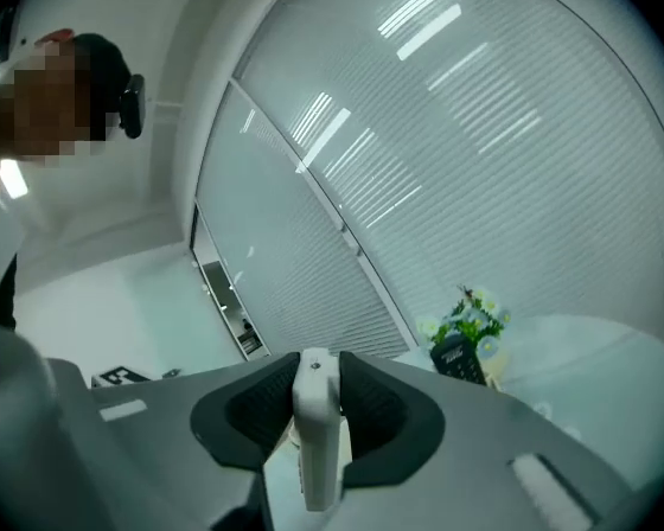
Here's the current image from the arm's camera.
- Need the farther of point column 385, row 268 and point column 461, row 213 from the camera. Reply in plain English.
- Looks like point column 385, row 268.
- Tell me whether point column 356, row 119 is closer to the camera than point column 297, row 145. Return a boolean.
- true
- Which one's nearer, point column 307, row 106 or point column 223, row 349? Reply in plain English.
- Point column 307, row 106 is nearer.
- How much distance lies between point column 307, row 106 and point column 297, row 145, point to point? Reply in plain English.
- Somewhere around 16.0cm.
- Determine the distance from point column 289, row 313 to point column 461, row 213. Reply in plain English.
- Close to 88.8cm.
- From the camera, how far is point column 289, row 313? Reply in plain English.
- Roughly 95.1cm from the viewpoint.
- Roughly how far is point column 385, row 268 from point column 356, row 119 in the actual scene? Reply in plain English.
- I'd say 49.8cm.
